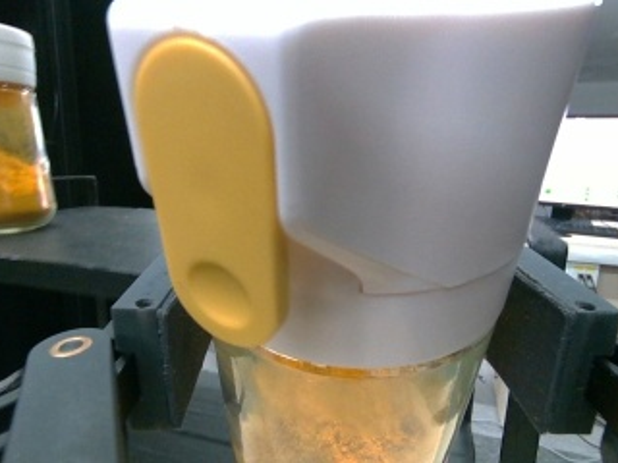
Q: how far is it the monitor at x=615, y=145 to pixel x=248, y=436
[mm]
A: 1908 mm
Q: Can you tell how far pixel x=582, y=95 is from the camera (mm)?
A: Roughly 4409 mm from the viewpoint.
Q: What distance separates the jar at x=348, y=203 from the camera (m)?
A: That's 0.051 m.
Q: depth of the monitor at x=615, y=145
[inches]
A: Estimated at 61.6 in.
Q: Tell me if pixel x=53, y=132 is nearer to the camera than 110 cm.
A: No
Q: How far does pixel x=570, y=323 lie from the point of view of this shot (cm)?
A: I'd estimate 7.3 cm.
